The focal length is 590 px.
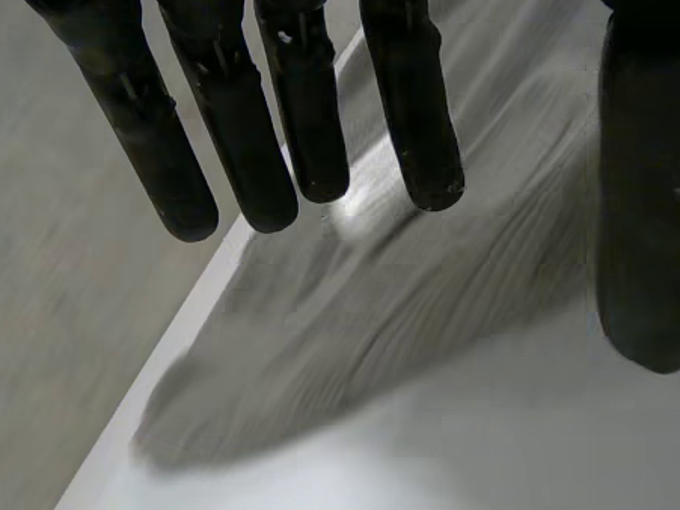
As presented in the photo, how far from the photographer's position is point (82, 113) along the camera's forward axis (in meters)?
0.632

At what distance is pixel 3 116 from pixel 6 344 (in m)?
0.216

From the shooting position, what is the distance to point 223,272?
1.996 ft

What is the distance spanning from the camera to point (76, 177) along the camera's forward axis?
622 mm

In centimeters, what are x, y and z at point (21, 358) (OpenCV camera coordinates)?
(-30.0, 9.9, 58.3)

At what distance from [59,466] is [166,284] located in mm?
205

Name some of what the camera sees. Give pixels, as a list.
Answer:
- towel (365, 305)

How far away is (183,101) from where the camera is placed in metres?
0.678

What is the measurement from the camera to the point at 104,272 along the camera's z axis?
625 millimetres

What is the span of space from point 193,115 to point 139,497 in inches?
16.69

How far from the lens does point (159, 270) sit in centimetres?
65.0

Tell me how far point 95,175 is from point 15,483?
30.7cm

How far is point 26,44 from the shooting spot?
61.6 centimetres

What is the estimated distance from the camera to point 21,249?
594 millimetres

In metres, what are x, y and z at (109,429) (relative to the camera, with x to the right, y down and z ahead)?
(-0.223, 0.170, 0.586)
